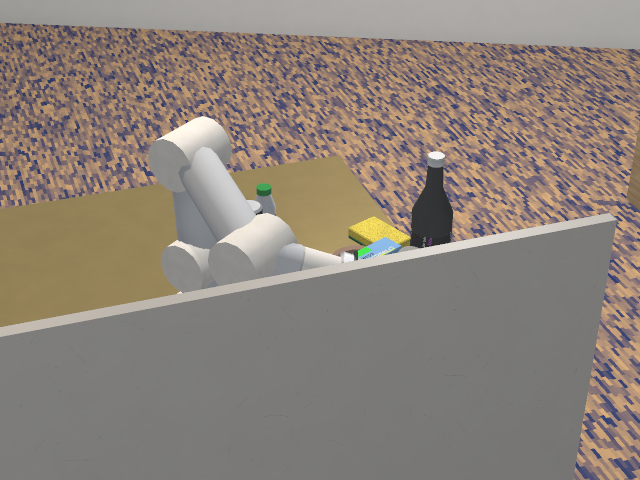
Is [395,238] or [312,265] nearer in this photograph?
[312,265]

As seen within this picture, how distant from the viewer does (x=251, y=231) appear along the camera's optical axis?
175.9 cm

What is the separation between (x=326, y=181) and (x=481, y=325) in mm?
1019

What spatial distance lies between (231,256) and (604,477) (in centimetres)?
147.2

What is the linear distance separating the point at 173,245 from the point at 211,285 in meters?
0.106

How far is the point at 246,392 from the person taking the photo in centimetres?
154.2

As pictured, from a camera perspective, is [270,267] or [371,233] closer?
[270,267]

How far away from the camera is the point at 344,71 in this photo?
4894 mm

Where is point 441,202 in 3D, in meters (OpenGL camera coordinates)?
(0.221, 0.068, -2.081)

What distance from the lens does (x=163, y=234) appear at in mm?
2392

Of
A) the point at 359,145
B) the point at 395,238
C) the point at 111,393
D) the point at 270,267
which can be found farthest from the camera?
the point at 359,145

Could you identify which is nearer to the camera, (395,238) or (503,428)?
(503,428)

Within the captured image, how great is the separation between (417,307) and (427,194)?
0.545 m

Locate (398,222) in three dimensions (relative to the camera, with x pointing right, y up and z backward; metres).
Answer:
(0.263, 0.059, -3.838)

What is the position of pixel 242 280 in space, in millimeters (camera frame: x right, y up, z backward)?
(-118, -62, -1750)

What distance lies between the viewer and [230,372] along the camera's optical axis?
4.970ft

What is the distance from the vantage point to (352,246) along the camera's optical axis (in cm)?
226.7

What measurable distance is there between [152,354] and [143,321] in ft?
0.177

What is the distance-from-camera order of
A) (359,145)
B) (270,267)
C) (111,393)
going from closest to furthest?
(111,393) < (270,267) < (359,145)

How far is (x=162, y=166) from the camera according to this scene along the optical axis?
193.7 centimetres

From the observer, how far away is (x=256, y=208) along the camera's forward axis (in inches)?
87.40

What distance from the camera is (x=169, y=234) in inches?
94.16

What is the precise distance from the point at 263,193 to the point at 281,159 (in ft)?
6.431
